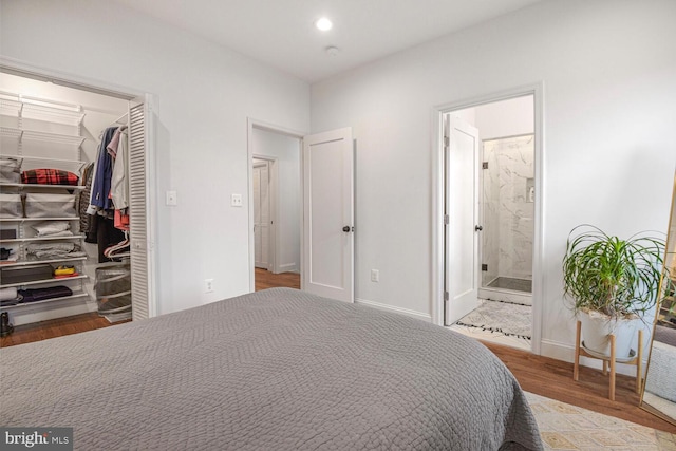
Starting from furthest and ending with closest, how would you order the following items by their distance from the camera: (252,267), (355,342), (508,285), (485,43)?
(508,285), (252,267), (485,43), (355,342)

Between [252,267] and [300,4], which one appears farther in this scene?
[252,267]

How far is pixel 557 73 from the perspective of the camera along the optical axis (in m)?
2.36

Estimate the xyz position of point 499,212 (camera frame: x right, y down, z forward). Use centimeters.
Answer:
(224, -18, 447)

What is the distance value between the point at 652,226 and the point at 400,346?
2079 mm

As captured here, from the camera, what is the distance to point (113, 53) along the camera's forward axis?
239 centimetres

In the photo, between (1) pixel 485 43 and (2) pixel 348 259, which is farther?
(2) pixel 348 259

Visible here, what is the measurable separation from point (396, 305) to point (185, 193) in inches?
89.5

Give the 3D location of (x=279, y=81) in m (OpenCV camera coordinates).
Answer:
(-0.65, -1.60, 3.58)

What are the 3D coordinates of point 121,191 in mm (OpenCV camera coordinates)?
(-1854, -290, 2752)

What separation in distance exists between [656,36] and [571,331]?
2.02 meters

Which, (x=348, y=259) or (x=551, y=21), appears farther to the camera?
(x=348, y=259)

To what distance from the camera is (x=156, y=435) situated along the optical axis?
2.17 ft

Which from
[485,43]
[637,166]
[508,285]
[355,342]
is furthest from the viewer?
[508,285]

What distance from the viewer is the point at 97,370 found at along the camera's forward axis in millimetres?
922

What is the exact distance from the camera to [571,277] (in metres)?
2.18

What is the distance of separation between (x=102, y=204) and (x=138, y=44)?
1428mm

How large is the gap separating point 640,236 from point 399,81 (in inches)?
91.0

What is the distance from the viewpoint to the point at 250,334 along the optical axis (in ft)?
3.95

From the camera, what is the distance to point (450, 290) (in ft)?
10.0

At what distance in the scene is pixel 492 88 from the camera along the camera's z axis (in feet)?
8.71

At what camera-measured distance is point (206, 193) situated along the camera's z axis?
2.94 metres

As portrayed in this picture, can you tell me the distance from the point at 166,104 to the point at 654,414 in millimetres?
3885
